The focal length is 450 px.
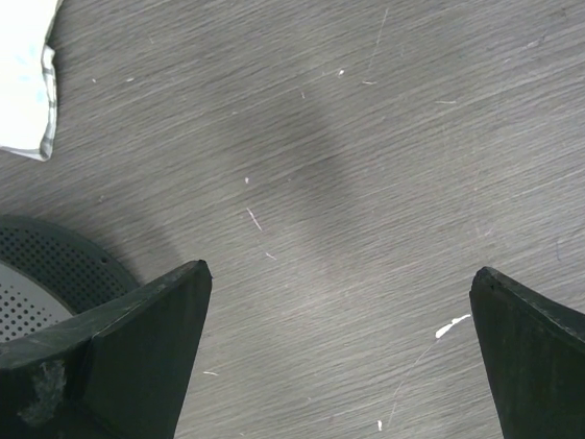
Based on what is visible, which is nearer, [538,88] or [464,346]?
[538,88]

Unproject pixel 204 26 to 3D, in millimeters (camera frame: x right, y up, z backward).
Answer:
(-50, 113, -272)

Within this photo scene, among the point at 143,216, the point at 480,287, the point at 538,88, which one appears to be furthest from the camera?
the point at 143,216

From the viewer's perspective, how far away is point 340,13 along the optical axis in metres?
0.262

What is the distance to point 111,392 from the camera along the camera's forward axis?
9.4cm

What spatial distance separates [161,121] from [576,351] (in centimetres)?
26.2

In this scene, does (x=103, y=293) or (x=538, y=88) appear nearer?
(x=538, y=88)

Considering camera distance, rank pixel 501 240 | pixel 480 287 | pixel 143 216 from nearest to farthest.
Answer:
pixel 480 287 → pixel 501 240 → pixel 143 216

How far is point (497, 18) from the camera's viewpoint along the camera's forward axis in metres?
0.252

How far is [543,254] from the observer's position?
0.277 meters

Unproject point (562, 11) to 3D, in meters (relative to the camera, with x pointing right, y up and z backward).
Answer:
(0.159, 0.123, -0.247)

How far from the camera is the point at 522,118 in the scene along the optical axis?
26.2cm

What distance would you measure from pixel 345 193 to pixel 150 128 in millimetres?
126

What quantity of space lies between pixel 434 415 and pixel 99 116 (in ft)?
0.976

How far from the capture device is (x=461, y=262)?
0.932 ft

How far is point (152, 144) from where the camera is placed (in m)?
0.290

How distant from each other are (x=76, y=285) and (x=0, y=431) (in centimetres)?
26.1

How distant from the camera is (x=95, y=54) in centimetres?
28.3

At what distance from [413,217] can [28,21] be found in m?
0.250

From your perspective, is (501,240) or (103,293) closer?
(501,240)

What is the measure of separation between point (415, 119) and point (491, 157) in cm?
5.4

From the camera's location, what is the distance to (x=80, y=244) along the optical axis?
30.6 centimetres

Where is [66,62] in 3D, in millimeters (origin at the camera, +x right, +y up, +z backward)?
(-133, 94, -286)
